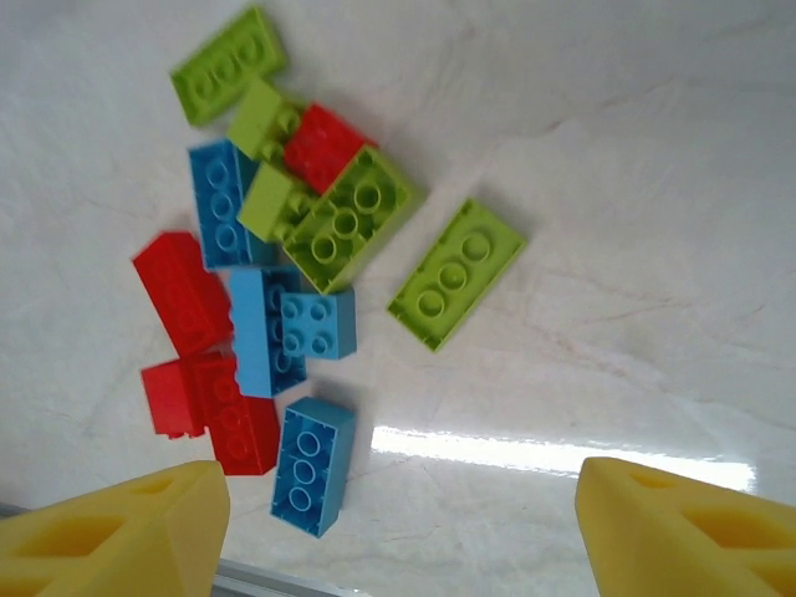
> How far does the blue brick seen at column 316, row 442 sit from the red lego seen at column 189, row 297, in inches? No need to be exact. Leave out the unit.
4
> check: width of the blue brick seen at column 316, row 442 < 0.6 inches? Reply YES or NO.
NO
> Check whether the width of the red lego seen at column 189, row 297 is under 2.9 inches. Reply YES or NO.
YES
